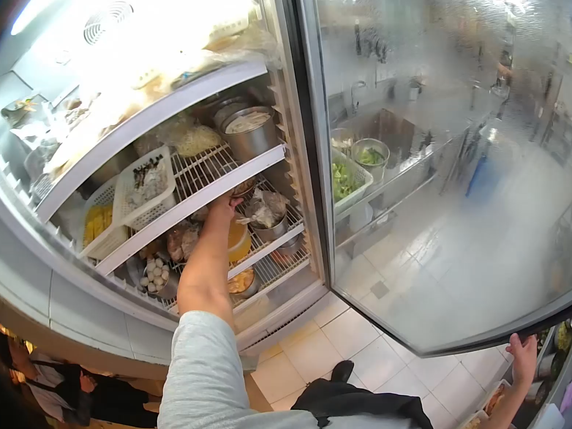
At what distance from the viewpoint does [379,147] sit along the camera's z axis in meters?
0.96

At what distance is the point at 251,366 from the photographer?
1368 mm

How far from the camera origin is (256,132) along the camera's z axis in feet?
1.46

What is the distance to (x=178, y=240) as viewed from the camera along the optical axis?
23.48 inches

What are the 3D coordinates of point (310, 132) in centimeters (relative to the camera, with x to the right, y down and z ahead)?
(4.6, -15.9, 41.8)

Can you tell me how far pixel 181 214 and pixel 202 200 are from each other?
0.174ft

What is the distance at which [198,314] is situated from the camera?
0.28 metres

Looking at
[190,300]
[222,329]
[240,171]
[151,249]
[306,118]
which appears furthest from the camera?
[151,249]

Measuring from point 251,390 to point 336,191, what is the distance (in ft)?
4.34

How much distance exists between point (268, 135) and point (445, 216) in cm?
186.4

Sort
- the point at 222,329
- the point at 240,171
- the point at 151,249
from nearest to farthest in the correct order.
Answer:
the point at 222,329 → the point at 240,171 → the point at 151,249

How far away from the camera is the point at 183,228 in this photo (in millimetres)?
622

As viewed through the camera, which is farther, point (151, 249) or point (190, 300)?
point (151, 249)

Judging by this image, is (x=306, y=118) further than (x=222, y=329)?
Yes

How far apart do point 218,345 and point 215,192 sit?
292 mm

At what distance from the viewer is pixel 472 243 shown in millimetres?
1508

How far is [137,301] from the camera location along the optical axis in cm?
50.4

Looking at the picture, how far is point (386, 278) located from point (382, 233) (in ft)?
1.10

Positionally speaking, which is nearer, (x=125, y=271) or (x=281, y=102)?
(x=281, y=102)

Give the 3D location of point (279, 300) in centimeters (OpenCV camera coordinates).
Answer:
(-3.7, 44.1, 108.9)

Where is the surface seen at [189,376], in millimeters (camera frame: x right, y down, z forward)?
(-111, 178, 183)

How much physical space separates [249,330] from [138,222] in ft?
2.84

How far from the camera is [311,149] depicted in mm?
450
